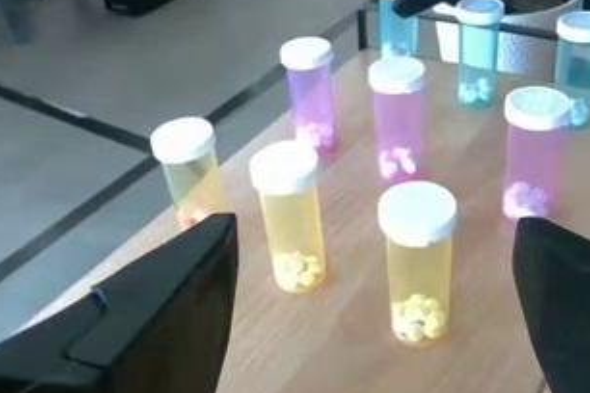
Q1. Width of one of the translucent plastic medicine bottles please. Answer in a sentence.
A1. From the image, the width of one of the translucent plastic medicine bottles is estimated at 2.3 centimeters.

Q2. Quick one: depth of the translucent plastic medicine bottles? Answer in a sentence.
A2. Relative to the camera, the translucent plastic medicine bottles sit at a depth of 21.7 centimeters.

